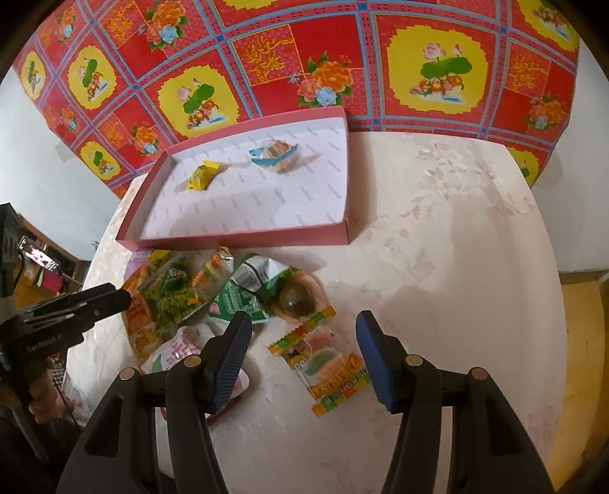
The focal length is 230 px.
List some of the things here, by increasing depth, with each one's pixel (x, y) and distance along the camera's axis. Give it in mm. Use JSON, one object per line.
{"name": "gummy candy packet", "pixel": [331, 376], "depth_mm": 122}
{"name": "green snack packet", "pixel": [257, 279], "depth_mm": 153}
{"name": "brown round candy", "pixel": [295, 300], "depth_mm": 156}
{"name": "gummy candy packet", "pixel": [207, 282], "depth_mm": 166}
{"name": "green snack packet", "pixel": [169, 295], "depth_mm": 167}
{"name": "red shallow box", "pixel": [247, 205], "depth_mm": 229}
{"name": "yellow wrapped candy", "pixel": [201, 177], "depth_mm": 252}

